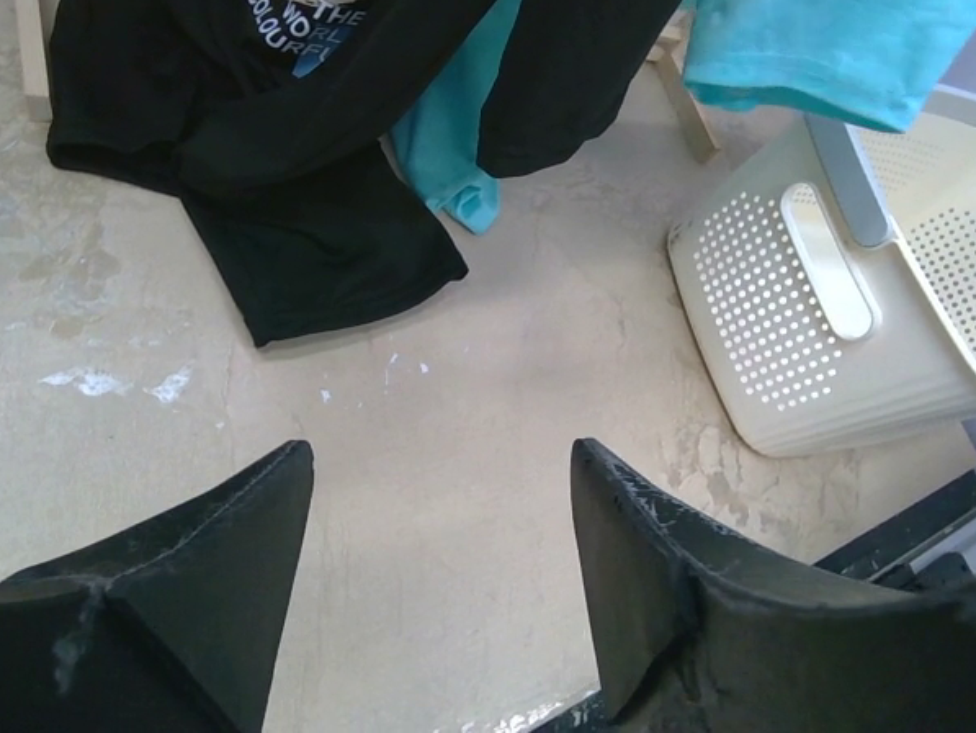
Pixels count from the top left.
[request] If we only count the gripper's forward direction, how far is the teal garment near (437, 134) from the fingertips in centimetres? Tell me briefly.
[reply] Approx. 34.6 cm.
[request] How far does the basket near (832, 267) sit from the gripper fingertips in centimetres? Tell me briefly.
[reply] That's about 38.7 cm.
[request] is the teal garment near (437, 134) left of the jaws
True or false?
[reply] true
